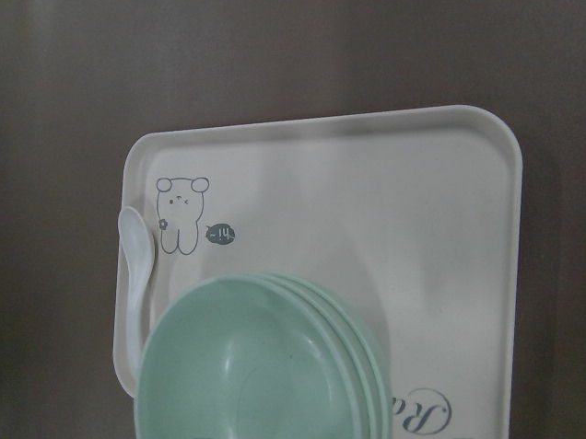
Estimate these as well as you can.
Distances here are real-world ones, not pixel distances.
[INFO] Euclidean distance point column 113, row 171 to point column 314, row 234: 22.3 cm
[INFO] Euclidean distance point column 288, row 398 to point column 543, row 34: 24.5 cm
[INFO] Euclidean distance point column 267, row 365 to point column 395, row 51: 20.9 cm
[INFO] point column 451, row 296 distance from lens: 23.8 cm
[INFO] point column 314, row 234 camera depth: 28.5 cm
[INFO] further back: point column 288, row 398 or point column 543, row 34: point column 288, row 398
